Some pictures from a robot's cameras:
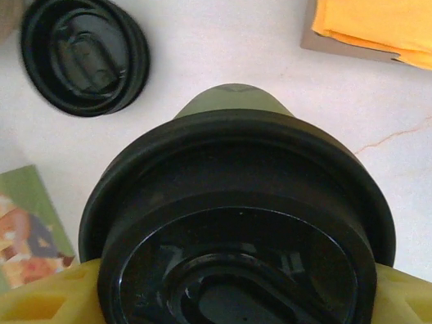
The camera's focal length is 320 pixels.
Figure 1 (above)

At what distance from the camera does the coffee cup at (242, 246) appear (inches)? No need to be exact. 3
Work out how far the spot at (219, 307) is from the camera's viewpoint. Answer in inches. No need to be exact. 3
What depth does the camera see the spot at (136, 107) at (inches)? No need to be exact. 11
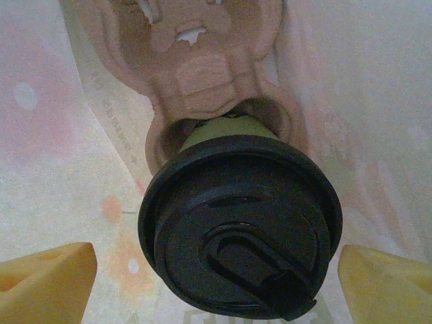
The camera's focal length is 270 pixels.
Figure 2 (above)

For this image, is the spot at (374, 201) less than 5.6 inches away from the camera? no
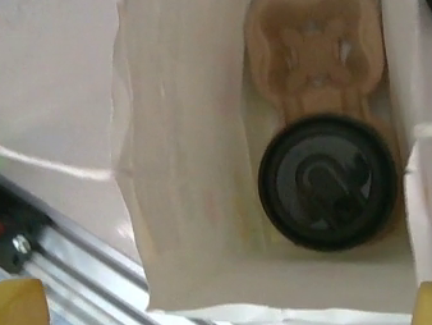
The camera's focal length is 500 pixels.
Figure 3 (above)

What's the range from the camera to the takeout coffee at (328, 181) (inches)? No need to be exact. 12
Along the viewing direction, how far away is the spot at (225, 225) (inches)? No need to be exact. 13
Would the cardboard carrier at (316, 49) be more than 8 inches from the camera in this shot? yes
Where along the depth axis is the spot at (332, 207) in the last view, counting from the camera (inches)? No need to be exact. 12
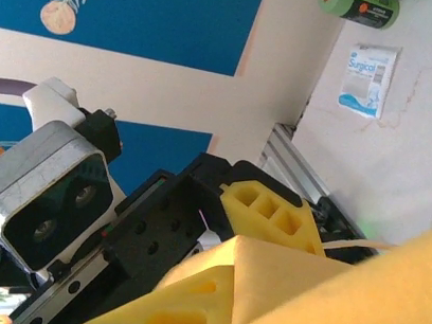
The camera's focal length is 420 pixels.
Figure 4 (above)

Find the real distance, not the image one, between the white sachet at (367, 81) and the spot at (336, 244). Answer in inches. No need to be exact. 10
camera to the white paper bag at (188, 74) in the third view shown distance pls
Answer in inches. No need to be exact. 12
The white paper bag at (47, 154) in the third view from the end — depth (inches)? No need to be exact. 9
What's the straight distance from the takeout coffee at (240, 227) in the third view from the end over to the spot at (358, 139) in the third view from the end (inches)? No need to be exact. 7
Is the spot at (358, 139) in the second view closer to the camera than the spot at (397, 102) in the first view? yes
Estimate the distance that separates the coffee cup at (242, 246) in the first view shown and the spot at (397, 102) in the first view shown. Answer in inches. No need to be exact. 10
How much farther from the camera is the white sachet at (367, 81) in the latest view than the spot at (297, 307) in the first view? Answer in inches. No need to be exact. 21
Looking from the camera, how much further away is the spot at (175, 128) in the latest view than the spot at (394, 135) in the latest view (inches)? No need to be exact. 9
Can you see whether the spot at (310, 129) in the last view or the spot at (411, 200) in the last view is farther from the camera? spot at (310, 129) in the last view
